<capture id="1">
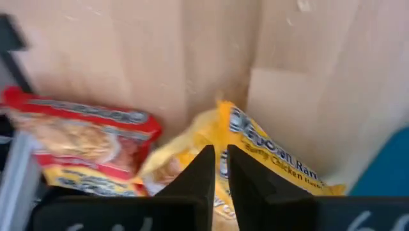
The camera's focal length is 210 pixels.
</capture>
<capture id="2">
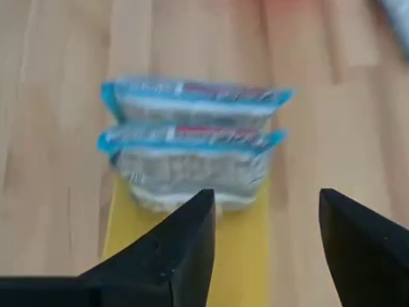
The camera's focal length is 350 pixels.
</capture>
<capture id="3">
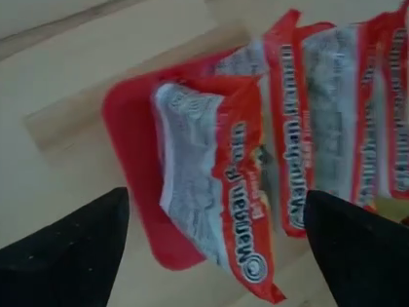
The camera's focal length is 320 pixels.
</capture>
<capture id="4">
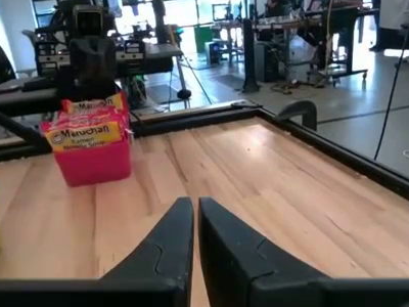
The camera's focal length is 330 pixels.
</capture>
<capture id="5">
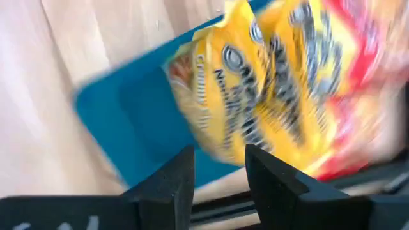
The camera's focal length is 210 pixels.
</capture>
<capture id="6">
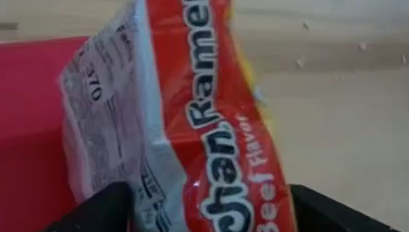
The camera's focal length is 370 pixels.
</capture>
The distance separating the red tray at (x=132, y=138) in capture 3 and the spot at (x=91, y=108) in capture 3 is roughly 4.0 cm.
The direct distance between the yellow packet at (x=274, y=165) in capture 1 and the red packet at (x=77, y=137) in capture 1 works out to 15.7 cm.
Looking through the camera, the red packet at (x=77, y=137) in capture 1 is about 17.3 cm away.
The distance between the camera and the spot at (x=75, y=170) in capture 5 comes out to 24.7 cm.
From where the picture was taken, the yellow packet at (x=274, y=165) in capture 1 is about 12.9 cm away.
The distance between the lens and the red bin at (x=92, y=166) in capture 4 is 52.9 cm.
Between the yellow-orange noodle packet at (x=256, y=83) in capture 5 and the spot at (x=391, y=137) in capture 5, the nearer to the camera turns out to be the yellow-orange noodle packet at (x=256, y=83) in capture 5.
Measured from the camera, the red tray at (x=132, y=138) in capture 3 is 23.9 cm away.
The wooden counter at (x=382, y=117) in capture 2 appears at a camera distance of 38.6 cm.
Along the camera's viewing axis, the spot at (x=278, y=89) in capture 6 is 26.8 cm out.
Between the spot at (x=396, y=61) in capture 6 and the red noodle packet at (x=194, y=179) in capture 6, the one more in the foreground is the red noodle packet at (x=194, y=179) in capture 6.
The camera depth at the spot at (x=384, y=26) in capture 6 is 37.1 cm.
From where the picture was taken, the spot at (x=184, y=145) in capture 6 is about 8.5 cm away.
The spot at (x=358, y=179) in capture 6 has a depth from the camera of 27.8 cm.
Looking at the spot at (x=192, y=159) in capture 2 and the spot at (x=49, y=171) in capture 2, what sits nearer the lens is the spot at (x=192, y=159) in capture 2.
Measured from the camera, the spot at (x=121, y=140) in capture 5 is 24.2 cm away.
